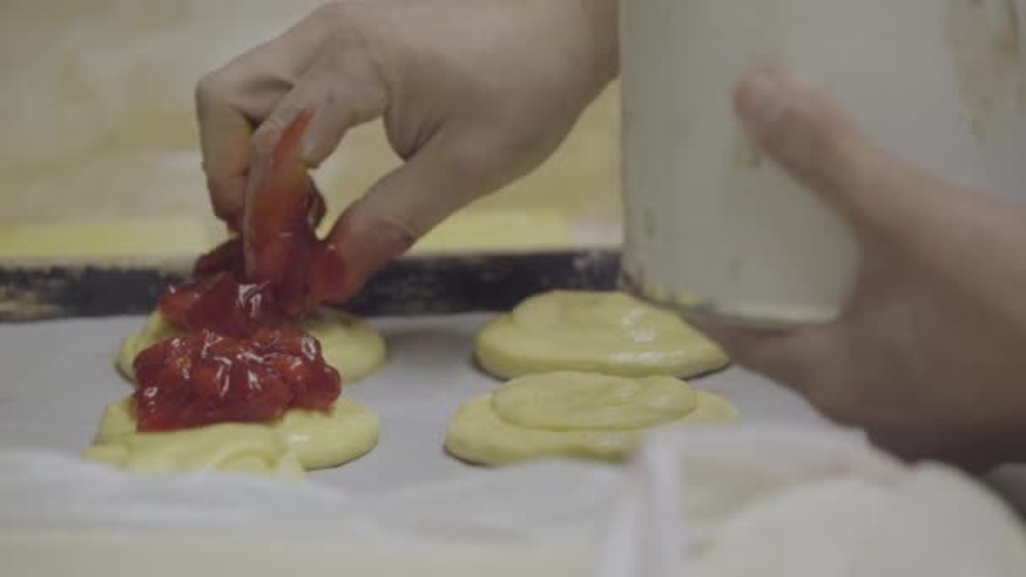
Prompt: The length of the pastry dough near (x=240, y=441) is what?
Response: Looks like 10.0 centimetres.

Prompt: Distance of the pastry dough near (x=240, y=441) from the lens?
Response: It's 73.7 centimetres away.

